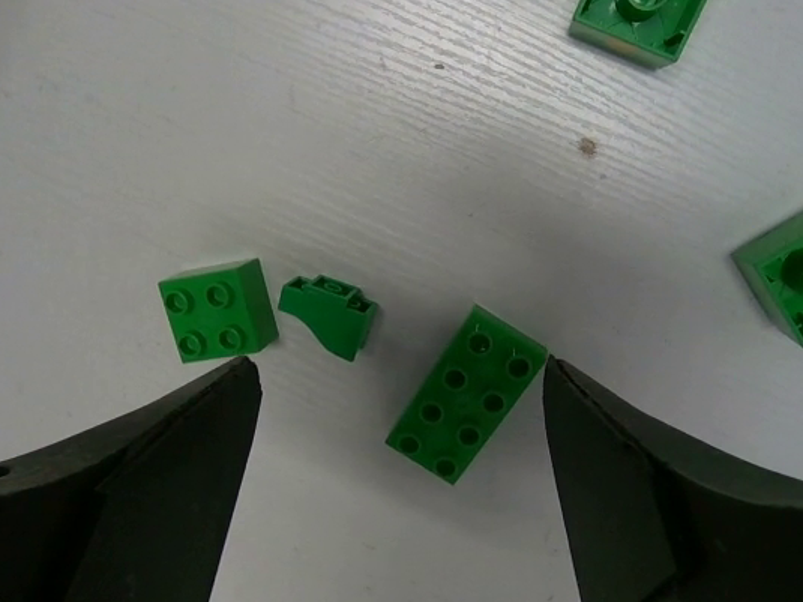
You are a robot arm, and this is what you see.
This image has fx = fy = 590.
To set a cup down as far from the square green brick located at <216, 305> as possible, which side of the image should it go on, left or right?
=> right
The square green brick located at <216, 305> never gets reached by a sideways scan starting at the image centre if the scan goes which way, left or right?
=> right
